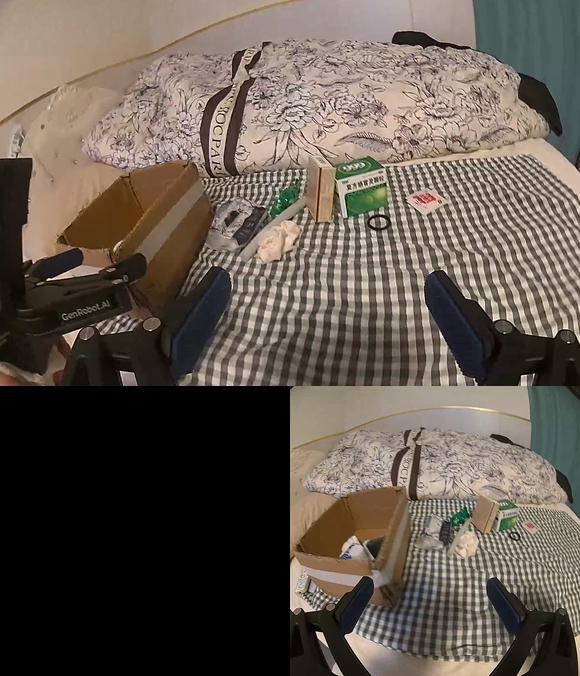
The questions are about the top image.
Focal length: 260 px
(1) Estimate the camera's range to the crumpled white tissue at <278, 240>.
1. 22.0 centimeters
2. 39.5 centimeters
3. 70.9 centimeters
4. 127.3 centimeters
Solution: 2
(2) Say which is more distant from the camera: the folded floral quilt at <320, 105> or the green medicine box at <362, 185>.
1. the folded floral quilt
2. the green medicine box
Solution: 1
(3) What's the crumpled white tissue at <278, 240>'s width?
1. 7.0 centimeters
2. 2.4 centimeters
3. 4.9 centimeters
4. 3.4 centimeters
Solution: 3
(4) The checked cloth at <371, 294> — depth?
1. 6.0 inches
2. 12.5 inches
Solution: 2
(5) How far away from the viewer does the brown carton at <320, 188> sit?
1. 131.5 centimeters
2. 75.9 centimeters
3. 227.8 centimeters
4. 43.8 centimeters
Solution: 4
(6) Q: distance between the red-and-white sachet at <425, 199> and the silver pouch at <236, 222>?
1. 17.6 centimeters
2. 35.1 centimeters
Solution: 2
